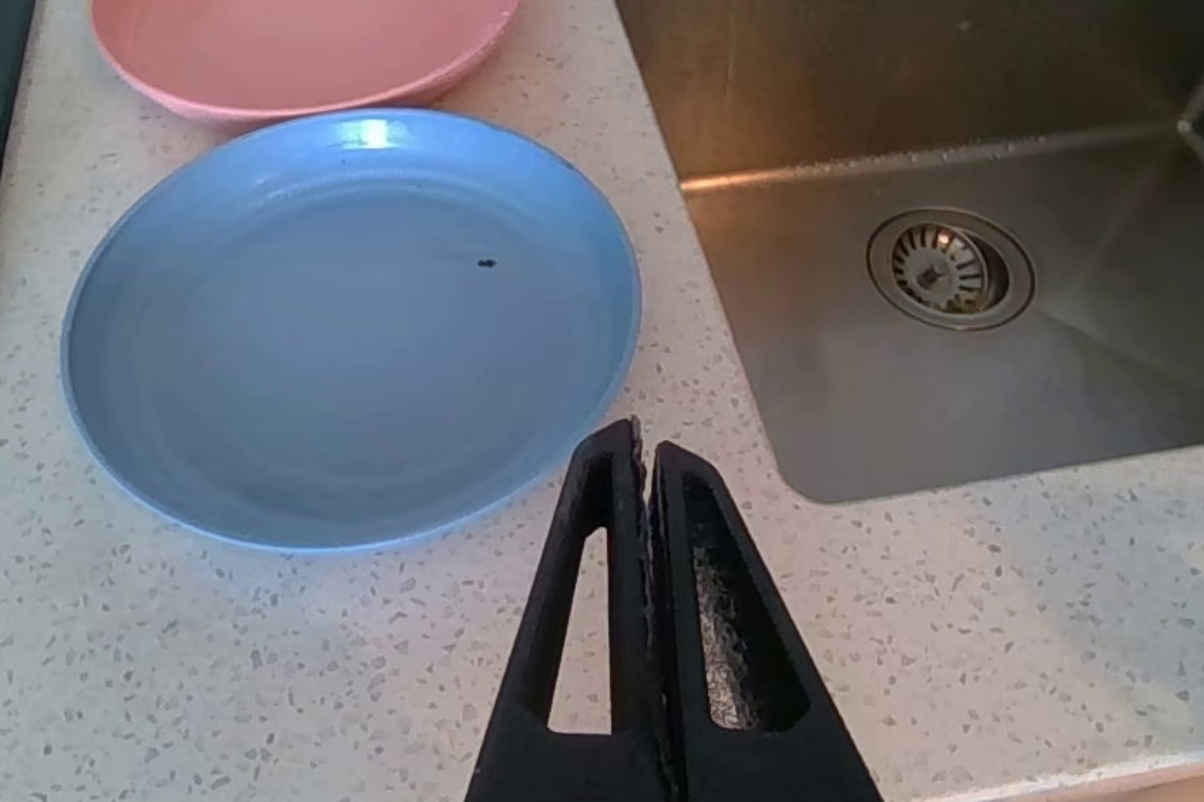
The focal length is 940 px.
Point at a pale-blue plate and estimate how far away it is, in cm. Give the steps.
Position in the image: (352, 319)
Opposite edges: (70, 411), (632, 251)
Size in the image = √((632 − 70)² + (411 − 251)²) = 584 px
Actual size ≈ 19.8 cm
Distance = focal length × actual size / size in the image = 940 × 19.8 / 584 = 31.9 cm
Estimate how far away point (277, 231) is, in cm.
37.2
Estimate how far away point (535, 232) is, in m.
0.36
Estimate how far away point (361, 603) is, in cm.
30.4
